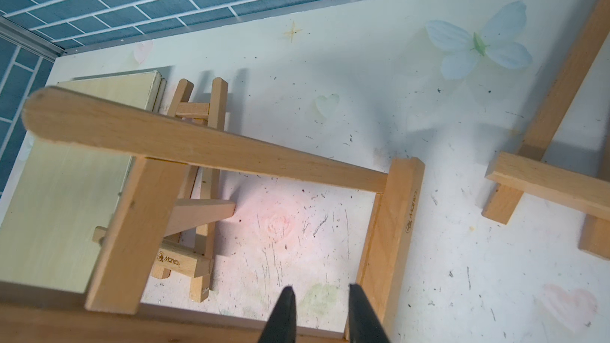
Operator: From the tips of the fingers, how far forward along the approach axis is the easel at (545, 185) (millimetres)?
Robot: 108 millimetres
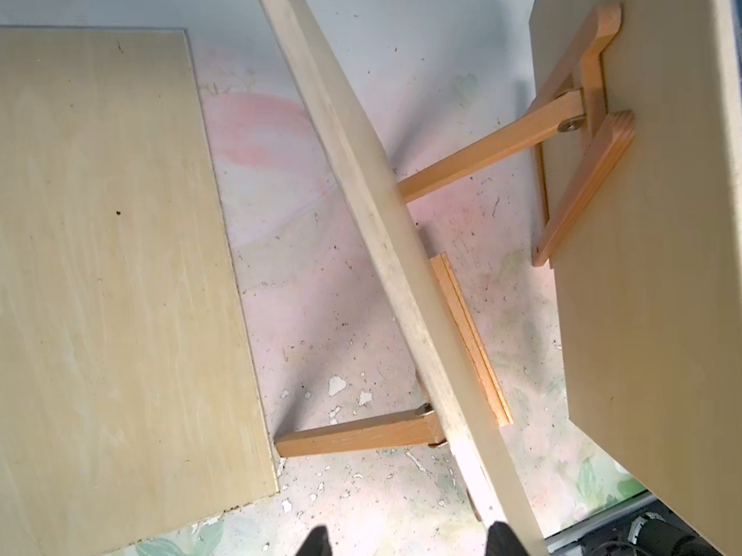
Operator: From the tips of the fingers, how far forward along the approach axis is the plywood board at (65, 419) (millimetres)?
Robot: 207 millimetres
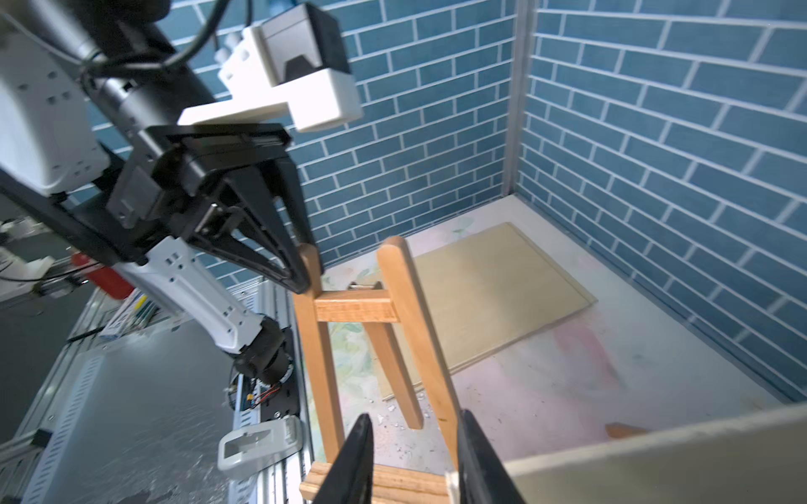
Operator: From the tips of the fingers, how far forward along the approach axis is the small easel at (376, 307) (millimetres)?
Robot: 98 millimetres
